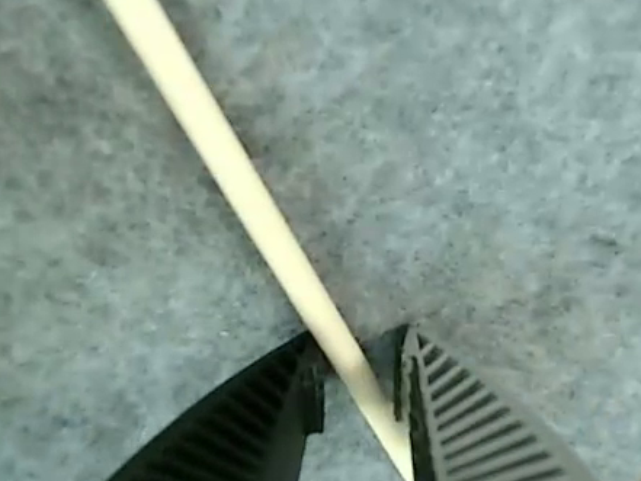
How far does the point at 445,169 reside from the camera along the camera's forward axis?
10.5cm

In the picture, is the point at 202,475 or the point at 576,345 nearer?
the point at 202,475

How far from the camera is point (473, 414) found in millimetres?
99

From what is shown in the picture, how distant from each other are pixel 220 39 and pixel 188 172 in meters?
0.02

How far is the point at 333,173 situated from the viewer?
105 millimetres

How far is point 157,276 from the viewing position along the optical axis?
0.365 ft

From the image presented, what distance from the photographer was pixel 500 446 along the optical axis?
0.304 feet

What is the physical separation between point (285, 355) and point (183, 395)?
23mm

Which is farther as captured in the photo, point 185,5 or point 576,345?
point 576,345

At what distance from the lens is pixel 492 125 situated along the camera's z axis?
0.10m

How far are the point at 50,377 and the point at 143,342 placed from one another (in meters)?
0.02

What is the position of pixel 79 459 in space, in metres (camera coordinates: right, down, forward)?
(-0.047, 0.043, 0.132)

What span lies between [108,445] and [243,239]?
0.175ft

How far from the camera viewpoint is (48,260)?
0.359 ft

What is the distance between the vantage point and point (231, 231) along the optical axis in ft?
0.35

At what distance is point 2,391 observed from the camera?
0.403 feet

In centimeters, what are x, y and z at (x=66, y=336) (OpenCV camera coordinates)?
(-4.4, 1.7, 11.7)

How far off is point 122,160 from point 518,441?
7.2cm

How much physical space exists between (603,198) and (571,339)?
1.17 inches

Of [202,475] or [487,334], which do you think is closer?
[202,475]

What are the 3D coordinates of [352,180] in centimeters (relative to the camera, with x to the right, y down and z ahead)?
(0.5, -1.0, 10.6)
